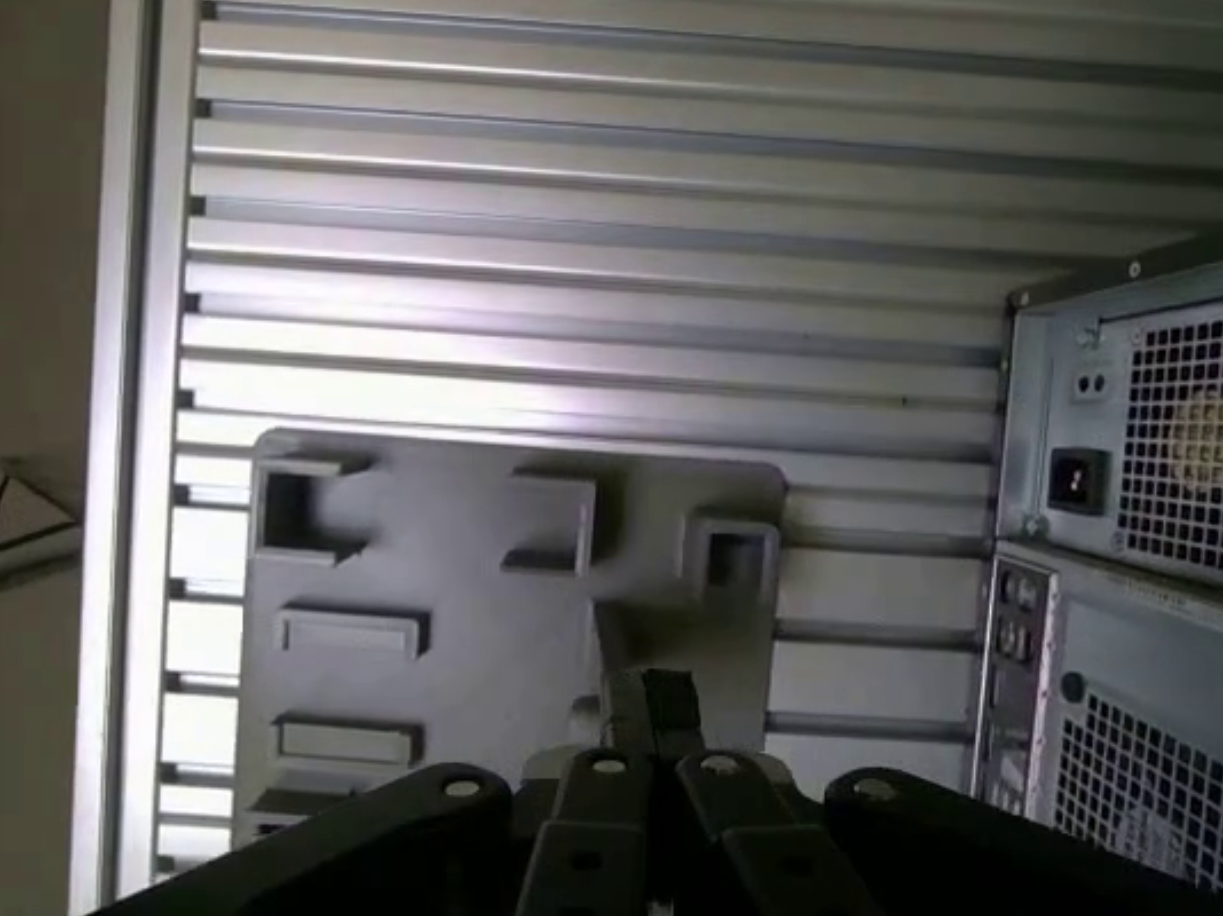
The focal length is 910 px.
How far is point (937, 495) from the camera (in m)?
0.37
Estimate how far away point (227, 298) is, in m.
0.37
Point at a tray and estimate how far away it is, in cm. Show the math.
Pixel: (507, 585)
Edge pixels: (247, 635), (770, 664)
Apparent size = √((770 - 247)² + (664 - 635)²) = 524 px
Actual size ≈ 21.5 cm
Depth = focal length × actual size / apparent size = 910 × 21.5 / 524 = 37.3 cm
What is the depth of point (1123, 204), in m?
0.36
